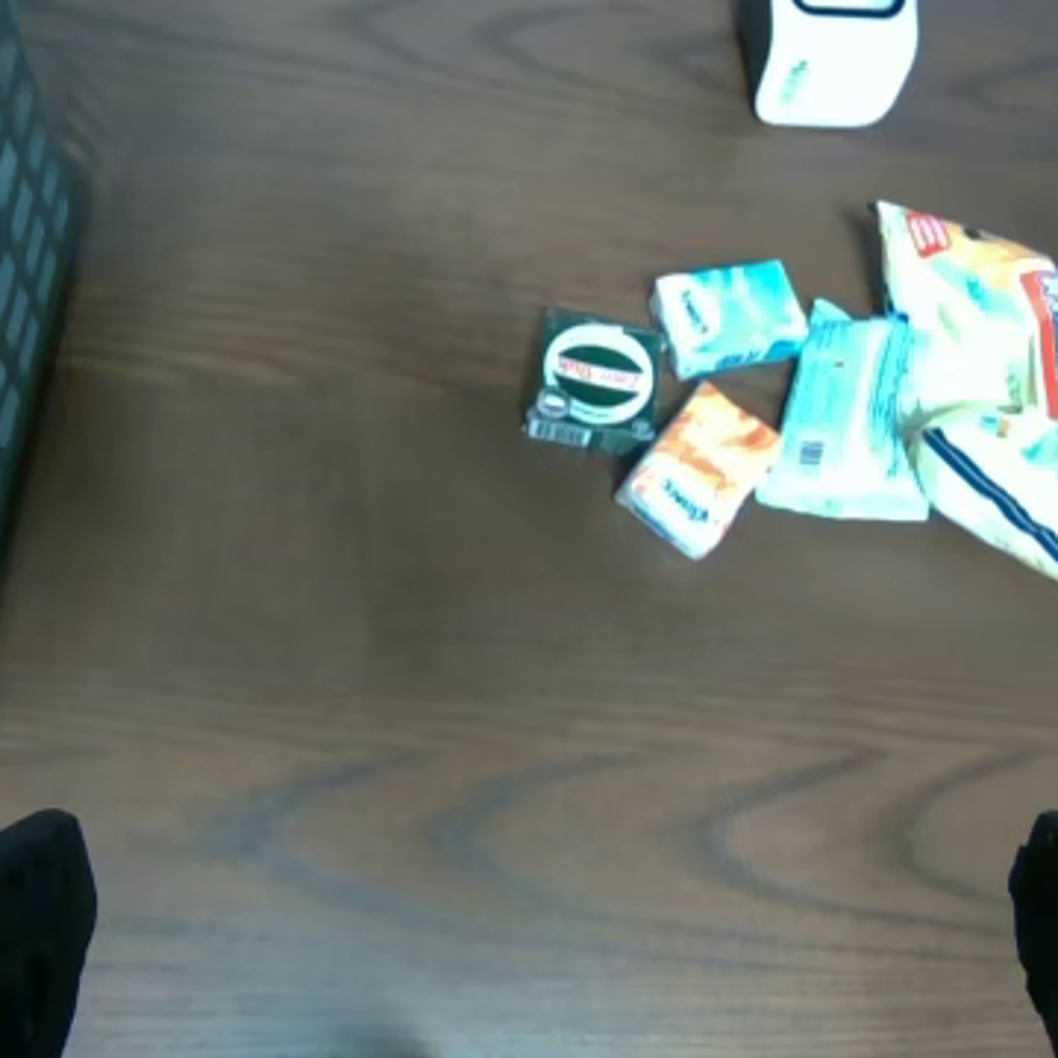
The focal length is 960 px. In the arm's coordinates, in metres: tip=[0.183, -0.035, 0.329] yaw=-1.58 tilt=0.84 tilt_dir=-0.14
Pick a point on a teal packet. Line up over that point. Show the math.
Teal packet: pixel (730, 312)
Where the gripper would land: (422, 893)
Error right in the picture ~ 0.139 m
Error up in the picture ~ 0.283 m
Picture right, in the arm's axes = (cos(yaw), sin(yaw)) = (cos(-1.58), sin(-1.58)) = (-0.009, -1.000)
Picture up, in the arm's axes = (-sin(yaw), cos(yaw)) = (1.000, -0.009)
Move = error right * picture right + error up * picture up = 0.139 * (-0.009, -1.000) + 0.283 * (1.000, -0.009) = (0.282, -0.142) m
Goal = tip + move = (0.183, -0.035) + (0.282, -0.142) = (0.465, -0.177) m
Length of the move = sqrt(0.282**2 + (-0.142)**2) = 0.316 m
Already lined up (within 0.02 m)? 0.316 >= 0.02, so no
